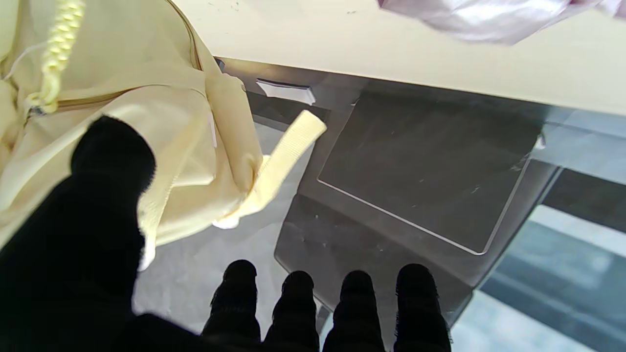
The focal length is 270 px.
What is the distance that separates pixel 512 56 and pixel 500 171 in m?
0.170

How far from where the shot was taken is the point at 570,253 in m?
0.348

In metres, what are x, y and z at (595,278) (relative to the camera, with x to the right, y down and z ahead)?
(0.375, 0.123, 0.332)

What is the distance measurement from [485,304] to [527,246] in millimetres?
102

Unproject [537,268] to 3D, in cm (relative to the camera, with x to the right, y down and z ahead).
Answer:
(32.5, 11.9, 36.3)

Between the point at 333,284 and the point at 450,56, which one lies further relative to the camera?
the point at 333,284

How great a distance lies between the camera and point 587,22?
22.9 centimetres

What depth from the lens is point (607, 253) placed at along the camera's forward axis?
0.329m

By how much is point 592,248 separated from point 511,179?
0.404 ft

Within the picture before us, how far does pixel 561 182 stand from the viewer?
364 mm

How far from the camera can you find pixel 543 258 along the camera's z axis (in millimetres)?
362

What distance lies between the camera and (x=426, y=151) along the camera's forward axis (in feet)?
1.521

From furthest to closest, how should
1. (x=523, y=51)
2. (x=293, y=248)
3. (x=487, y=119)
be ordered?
(x=293, y=248) > (x=487, y=119) > (x=523, y=51)

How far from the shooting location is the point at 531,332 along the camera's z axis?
14.05 inches

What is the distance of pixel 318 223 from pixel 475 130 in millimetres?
328

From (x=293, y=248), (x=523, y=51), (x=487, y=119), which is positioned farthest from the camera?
(x=293, y=248)

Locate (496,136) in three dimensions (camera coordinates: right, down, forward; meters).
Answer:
(0.304, -0.071, 0.412)

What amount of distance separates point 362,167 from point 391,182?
0.218 ft

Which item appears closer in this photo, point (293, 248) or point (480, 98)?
point (480, 98)

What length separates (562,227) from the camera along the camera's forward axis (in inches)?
14.03

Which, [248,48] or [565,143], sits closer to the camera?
[565,143]

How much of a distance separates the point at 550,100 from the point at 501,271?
9.62 inches

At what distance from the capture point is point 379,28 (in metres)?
0.367
